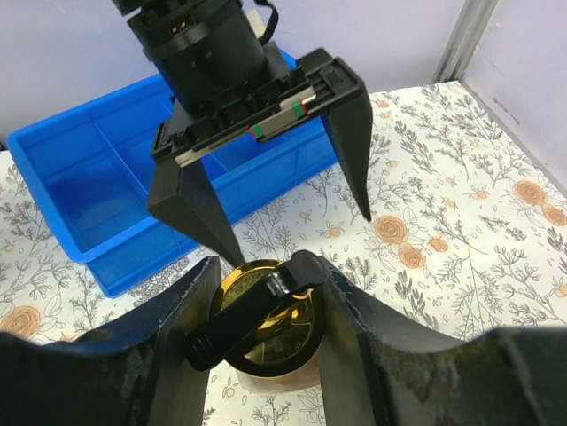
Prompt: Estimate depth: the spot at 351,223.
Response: 45.6 cm

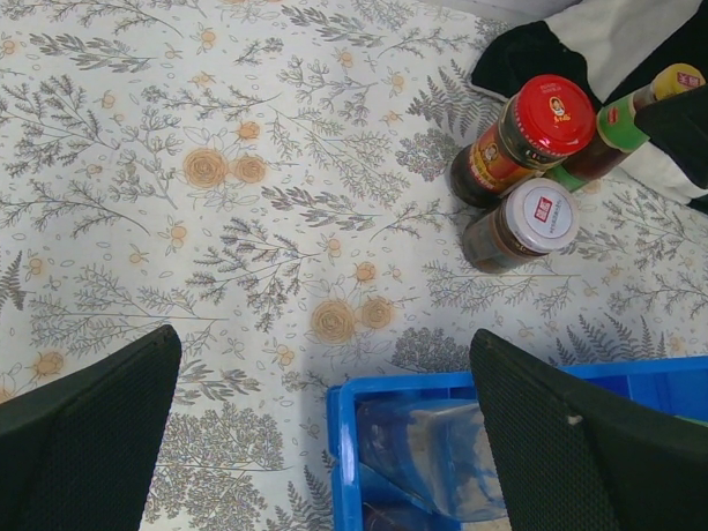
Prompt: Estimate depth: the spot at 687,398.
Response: 45.8 cm

